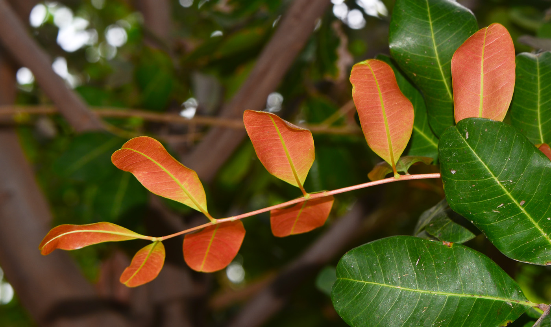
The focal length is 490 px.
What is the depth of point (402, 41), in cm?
18.6
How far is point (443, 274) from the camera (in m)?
0.159
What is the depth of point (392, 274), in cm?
16.0
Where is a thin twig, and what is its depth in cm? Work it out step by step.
Location: (304, 199)
Opposite edges: (151, 238), (438, 172)
Apparent span = sqrt((438 - 151)^2 + (238 - 172)^2) = 294 px
Physical span: about 9.8 cm
Distance = focal length * physical span / apparent span = 490 * 9.8 / 294 = 16.3 cm
